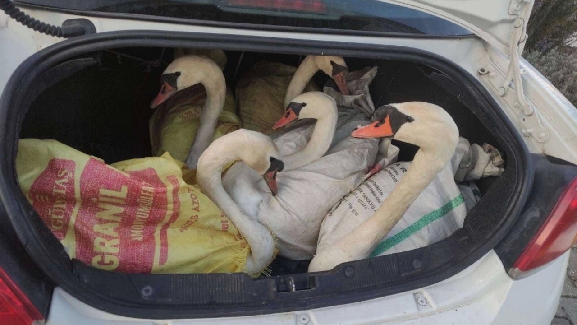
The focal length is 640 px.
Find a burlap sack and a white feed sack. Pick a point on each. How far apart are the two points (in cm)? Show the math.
Burlap sack: pixel (129, 211), depth ≈ 132.1 cm
White feed sack: pixel (307, 179), depth ≈ 165.7 cm
Offset across the image ≈ 38.5 cm
Depth offset = 165.7 − 132.1 = 33.6 cm
Distance = √(offset across the image² + depth offset²) = √(38.5² + 33.6²) = 51.1 cm
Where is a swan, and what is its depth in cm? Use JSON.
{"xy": [411, 184], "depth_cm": 137.0}
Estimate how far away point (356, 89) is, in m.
2.02
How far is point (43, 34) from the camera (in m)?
1.24
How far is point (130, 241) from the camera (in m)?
1.29
